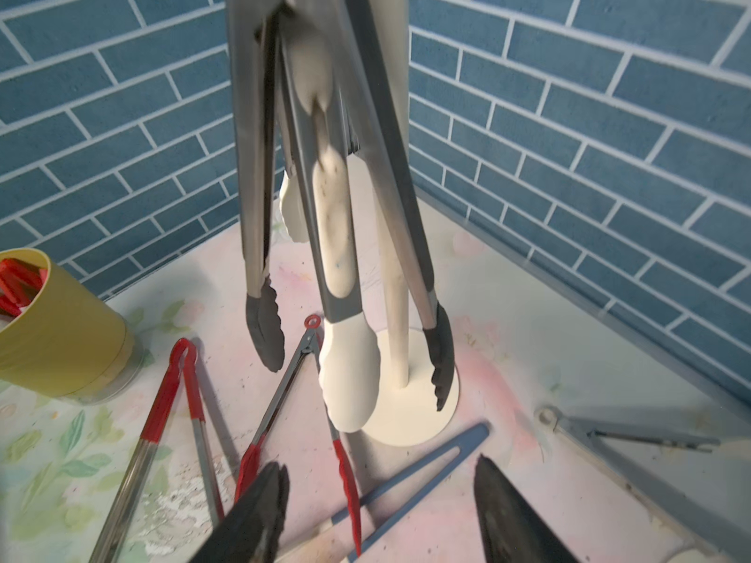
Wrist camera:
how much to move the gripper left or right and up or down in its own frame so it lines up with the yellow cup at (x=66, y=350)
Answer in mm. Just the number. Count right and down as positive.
[-324, 113]

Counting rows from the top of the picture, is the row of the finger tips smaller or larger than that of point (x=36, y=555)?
smaller

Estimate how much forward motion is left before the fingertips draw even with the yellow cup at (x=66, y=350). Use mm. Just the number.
208

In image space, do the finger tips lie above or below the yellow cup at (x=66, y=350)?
below

